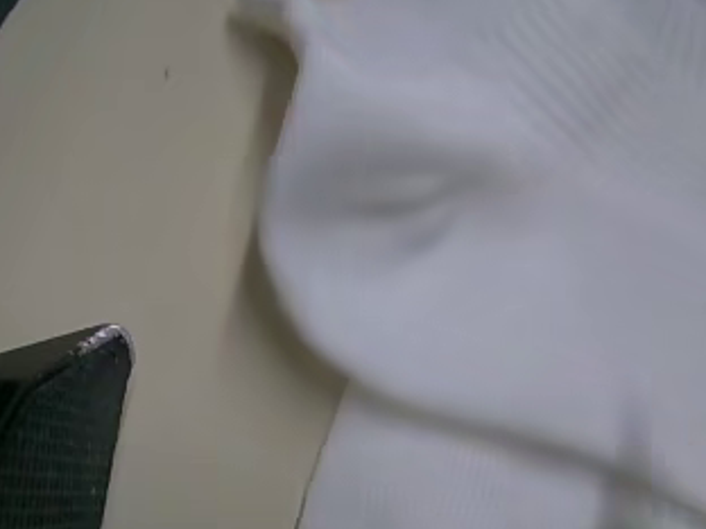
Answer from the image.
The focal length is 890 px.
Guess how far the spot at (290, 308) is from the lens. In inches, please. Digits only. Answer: 5.1
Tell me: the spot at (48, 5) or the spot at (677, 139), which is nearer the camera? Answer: spot at (48, 5)
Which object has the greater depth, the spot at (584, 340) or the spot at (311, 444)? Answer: spot at (584, 340)
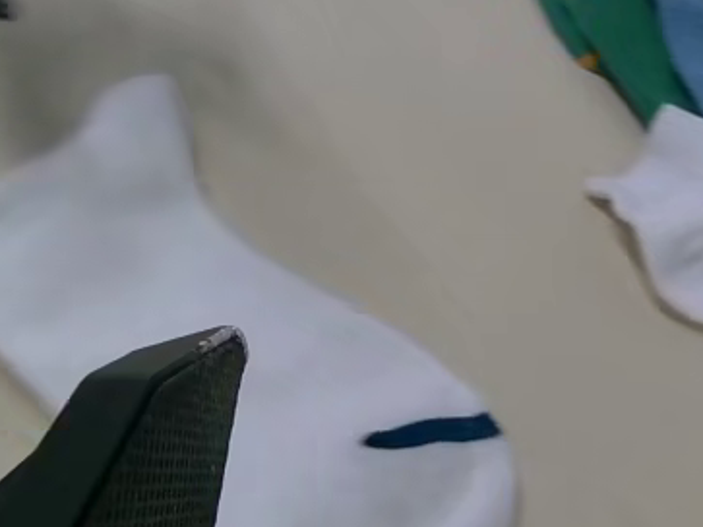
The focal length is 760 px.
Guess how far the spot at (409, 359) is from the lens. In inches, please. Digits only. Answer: 9.1
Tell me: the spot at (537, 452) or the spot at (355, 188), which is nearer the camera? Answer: spot at (537, 452)
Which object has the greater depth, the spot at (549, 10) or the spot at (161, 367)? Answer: spot at (549, 10)
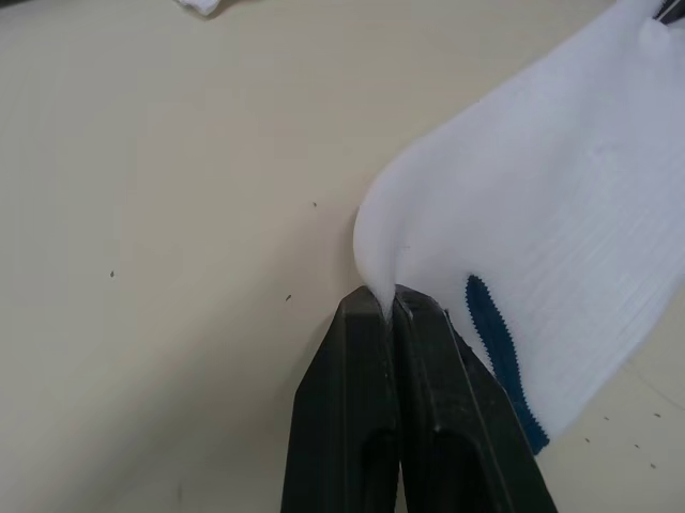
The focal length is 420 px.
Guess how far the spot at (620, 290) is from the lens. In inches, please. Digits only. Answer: 4.2
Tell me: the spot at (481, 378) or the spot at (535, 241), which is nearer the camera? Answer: spot at (481, 378)
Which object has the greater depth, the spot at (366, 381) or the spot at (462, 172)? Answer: spot at (462, 172)
